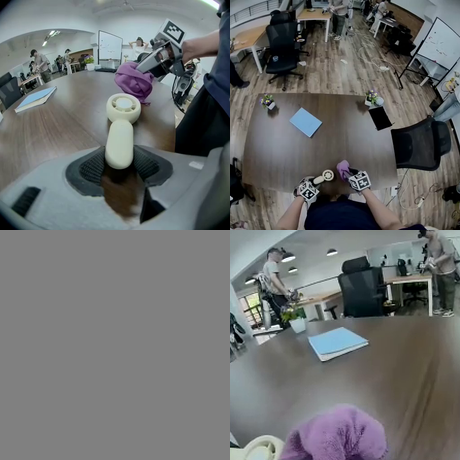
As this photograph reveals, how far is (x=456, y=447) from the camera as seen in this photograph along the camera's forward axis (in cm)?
14.3

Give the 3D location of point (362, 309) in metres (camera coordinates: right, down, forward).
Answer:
(0.214, -0.433, 1.947)

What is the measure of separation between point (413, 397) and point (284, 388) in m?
0.281

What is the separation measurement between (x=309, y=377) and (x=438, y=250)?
11.881 ft

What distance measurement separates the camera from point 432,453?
14.5 cm

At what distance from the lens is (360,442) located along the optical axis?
9.7 centimetres

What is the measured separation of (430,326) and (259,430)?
21.91 inches

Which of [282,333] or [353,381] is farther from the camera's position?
[282,333]

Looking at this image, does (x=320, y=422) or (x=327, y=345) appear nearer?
(x=320, y=422)

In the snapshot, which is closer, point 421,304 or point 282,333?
point 282,333

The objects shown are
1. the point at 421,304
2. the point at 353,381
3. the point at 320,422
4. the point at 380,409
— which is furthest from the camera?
the point at 421,304

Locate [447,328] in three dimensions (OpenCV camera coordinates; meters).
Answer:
(0.319, -0.063, 0.456)

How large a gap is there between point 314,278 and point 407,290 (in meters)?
2.833

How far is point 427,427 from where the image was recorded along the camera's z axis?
7.07 inches

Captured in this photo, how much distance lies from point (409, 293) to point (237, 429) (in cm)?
434.2

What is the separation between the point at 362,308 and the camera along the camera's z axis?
1945mm

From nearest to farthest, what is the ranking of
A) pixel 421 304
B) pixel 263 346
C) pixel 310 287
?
pixel 263 346 < pixel 310 287 < pixel 421 304

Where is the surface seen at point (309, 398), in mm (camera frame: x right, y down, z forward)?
(-70, 105, 291)

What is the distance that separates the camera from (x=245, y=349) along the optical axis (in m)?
3.999

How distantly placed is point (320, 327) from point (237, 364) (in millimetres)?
421

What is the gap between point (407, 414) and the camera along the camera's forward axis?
0.208 meters

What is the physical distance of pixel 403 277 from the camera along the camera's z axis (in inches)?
110.17

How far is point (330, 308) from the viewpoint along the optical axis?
1850mm
